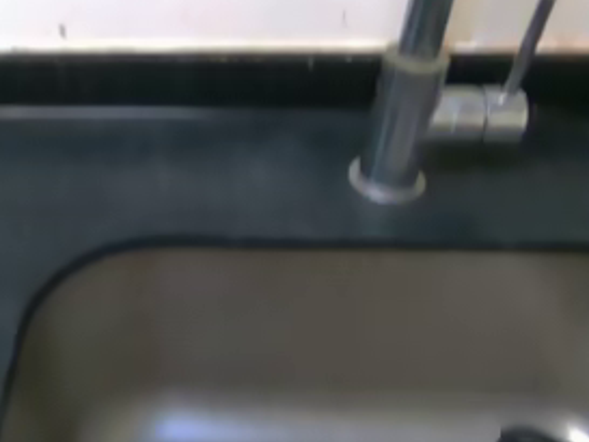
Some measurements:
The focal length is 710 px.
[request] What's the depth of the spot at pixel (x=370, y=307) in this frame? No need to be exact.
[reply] 43 cm, roughly.
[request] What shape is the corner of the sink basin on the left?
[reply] The corner of the basin is rounded.
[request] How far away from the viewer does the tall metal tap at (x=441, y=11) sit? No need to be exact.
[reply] 40 cm.
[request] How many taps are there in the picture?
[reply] Just one
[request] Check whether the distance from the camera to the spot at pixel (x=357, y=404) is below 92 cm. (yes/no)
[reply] Yes.
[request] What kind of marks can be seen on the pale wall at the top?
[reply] Small dark specks
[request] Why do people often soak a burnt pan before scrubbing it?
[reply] Soaking loosens the stuck-on food so it comes off more easily.
